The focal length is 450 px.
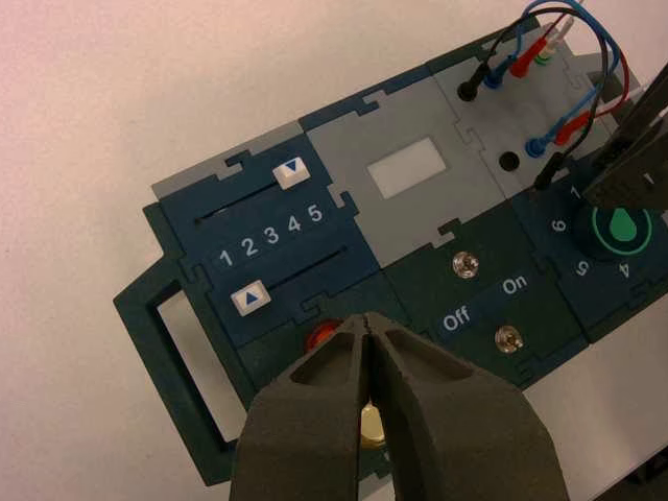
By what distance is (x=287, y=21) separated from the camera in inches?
15.66

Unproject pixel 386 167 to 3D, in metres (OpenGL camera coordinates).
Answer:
(0.034, 0.054, -0.293)

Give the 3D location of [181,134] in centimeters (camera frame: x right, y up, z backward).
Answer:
(-12.4, 9.4, -36.6)

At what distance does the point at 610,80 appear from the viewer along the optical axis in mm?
332

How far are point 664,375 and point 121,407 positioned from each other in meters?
0.45

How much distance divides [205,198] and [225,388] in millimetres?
143

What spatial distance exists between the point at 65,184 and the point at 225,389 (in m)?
0.20

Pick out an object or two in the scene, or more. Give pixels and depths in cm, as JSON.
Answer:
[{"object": "slim plug", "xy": [549, 170], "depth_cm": 29.6}]

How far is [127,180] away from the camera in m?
0.35

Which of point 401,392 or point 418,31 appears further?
point 418,31

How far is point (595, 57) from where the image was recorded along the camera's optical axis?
13.12 inches

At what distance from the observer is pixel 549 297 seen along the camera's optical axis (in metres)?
0.29

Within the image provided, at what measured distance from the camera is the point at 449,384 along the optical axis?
8.6 cm

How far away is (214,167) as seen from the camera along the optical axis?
0.908 feet

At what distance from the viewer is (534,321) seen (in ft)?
0.95

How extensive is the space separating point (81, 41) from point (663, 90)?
0.41 meters

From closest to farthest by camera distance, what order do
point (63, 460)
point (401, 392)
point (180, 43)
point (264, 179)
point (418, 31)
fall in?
point (401, 392)
point (264, 179)
point (63, 460)
point (180, 43)
point (418, 31)

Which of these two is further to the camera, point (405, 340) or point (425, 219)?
point (425, 219)
